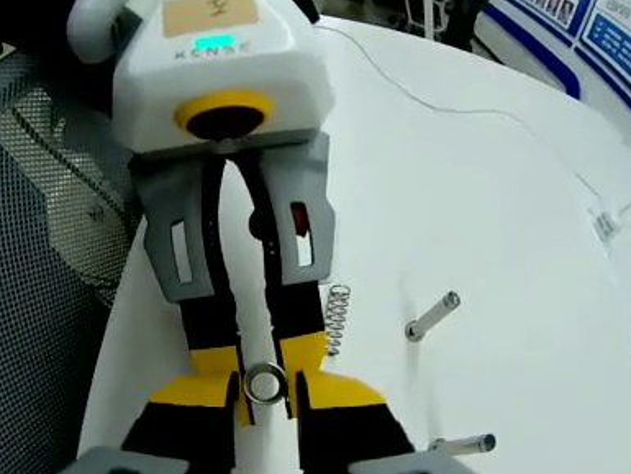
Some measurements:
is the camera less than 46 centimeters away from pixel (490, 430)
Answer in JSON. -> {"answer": true}
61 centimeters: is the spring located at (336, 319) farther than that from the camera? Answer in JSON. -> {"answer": false}
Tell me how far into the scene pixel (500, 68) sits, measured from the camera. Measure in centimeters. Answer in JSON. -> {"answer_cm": 68.6}
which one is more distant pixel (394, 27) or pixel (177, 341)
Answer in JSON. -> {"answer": "pixel (394, 27)"}
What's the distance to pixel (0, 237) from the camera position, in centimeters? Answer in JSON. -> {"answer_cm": 15.6}
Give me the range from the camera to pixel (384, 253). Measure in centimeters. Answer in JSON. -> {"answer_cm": 29.3}
